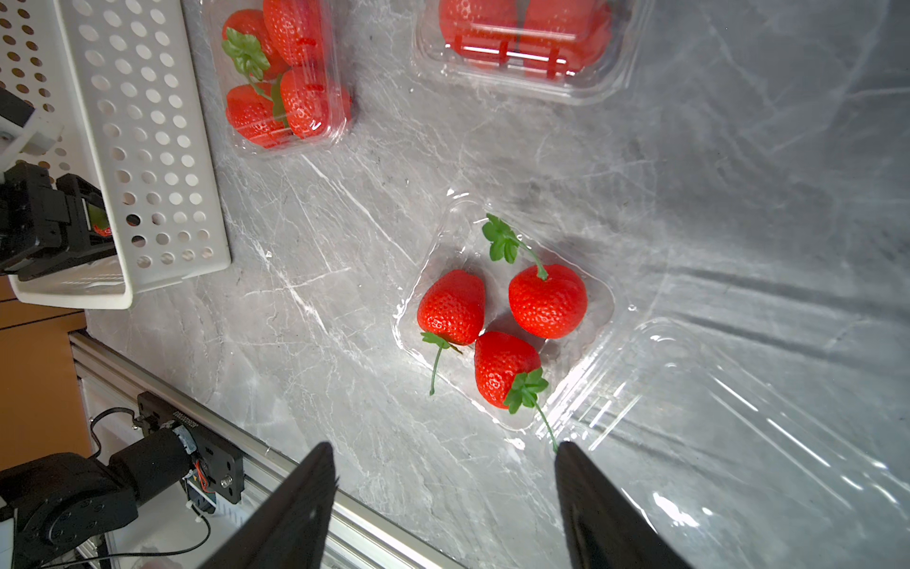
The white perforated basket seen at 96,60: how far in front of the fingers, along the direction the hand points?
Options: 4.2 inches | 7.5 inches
7.5 inches
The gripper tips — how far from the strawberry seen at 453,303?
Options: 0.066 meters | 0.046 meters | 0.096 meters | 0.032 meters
0.096 meters
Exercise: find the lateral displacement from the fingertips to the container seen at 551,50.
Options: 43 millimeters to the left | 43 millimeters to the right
43 millimeters to the right
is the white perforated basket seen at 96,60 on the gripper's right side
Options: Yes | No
No
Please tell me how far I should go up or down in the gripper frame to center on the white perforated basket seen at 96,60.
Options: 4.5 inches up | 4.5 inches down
4.5 inches up
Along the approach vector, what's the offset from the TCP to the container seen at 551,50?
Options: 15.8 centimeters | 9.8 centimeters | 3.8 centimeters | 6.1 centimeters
9.8 centimeters
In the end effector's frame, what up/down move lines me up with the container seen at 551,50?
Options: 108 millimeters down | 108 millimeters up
108 millimeters up
